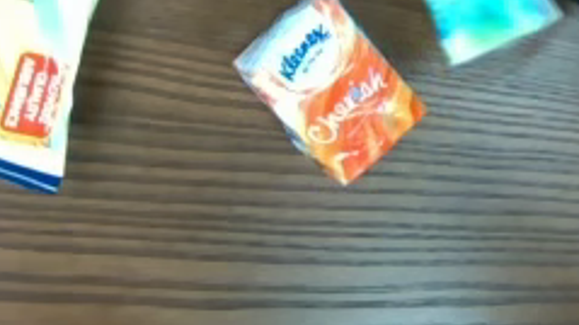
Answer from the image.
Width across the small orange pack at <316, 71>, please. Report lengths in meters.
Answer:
0.05 m
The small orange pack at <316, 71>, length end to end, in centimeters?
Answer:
7 cm
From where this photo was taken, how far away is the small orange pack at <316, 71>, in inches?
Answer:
13 in
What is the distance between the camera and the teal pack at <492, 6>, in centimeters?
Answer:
35 cm
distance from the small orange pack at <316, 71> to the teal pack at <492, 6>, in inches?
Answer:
3 in
